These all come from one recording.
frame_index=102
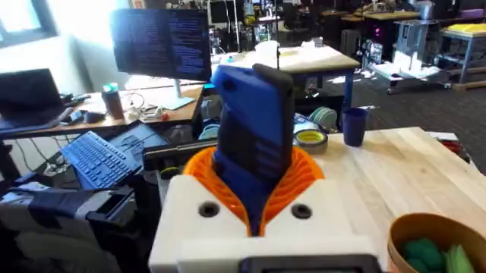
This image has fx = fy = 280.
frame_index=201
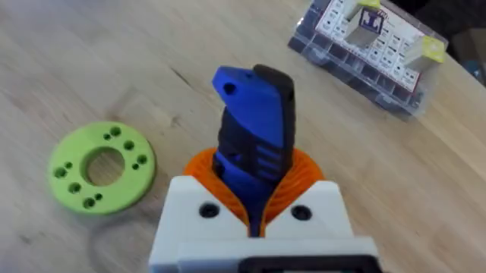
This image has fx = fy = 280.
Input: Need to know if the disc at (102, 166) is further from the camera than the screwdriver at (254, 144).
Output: yep
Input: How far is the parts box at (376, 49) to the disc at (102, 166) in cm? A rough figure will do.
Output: The distance is about 33 centimetres.
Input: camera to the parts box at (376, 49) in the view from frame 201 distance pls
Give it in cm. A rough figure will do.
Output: The depth is 33 centimetres.
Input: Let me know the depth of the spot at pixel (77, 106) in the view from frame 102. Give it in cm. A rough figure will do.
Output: About 162 centimetres.
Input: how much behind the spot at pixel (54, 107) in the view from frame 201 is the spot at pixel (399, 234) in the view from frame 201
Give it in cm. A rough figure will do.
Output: The spot at pixel (399, 234) in the view from frame 201 is farther by 5 centimetres.
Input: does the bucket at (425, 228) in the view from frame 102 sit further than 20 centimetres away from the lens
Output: yep
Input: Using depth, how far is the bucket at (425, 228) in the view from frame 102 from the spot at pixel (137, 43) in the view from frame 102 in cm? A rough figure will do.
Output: They're about 148 centimetres apart.
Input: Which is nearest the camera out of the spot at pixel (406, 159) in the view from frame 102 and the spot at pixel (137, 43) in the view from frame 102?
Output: That would be the spot at pixel (406, 159) in the view from frame 102.
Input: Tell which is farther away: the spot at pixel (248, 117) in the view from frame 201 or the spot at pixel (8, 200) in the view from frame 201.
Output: The spot at pixel (8, 200) in the view from frame 201, by depth.
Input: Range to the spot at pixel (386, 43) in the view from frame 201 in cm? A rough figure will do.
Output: 33 centimetres from the camera.
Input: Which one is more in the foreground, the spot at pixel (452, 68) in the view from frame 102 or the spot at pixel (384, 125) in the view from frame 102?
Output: It's the spot at pixel (384, 125) in the view from frame 102.
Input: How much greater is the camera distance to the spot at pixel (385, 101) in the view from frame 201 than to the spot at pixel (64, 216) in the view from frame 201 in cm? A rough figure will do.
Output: Around 9 centimetres deeper.
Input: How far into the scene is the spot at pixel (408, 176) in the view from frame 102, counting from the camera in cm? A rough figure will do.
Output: The spot at pixel (408, 176) in the view from frame 102 sits about 70 centimetres away.
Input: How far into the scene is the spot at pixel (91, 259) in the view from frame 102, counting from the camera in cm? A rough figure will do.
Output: It's 38 centimetres away.
